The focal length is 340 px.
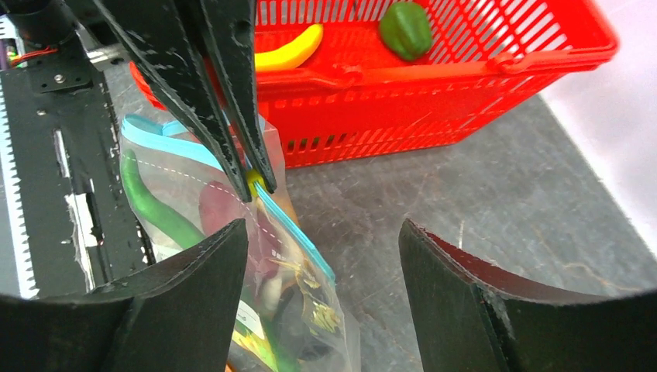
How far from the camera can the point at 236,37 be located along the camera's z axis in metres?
0.123

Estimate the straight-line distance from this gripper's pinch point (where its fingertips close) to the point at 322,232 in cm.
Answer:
30.5

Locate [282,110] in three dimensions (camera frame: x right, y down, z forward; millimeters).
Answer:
(-40, -69, 300)

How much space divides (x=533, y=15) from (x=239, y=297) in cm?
48.2

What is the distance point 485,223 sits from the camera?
50.4 cm

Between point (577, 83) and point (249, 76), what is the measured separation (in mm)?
673

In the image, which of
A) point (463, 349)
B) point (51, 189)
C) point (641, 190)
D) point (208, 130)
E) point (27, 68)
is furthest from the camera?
point (641, 190)

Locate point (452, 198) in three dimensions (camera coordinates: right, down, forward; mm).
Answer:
(190, 17, 508)

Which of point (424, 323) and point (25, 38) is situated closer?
point (424, 323)

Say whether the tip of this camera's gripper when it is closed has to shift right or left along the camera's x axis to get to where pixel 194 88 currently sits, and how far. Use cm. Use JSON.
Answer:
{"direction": "left", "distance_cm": 4.8}

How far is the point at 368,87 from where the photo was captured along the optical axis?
0.266 metres

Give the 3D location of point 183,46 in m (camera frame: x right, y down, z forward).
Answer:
(-0.050, -0.049, 0.115)

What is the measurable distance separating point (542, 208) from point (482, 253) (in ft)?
0.477

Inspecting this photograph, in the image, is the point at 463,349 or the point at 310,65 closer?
the point at 463,349

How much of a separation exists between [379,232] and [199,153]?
0.319 m

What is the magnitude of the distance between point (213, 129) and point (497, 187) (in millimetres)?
507

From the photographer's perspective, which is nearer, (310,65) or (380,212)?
(380,212)

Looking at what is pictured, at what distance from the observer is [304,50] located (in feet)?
1.681

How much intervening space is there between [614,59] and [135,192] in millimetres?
696

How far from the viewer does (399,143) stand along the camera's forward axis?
18.36 inches

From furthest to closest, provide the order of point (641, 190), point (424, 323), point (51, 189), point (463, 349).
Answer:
point (641, 190)
point (51, 189)
point (424, 323)
point (463, 349)

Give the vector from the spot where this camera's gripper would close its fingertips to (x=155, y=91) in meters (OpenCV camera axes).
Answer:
(-0.084, -0.065, 0.016)

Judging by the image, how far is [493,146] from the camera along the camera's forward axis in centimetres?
56.1

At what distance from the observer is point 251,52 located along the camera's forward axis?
129 mm

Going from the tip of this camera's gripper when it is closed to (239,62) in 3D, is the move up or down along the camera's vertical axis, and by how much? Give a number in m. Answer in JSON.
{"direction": "up", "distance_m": 0.065}

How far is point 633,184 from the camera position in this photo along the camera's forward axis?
1.828 ft

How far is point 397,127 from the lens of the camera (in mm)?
402
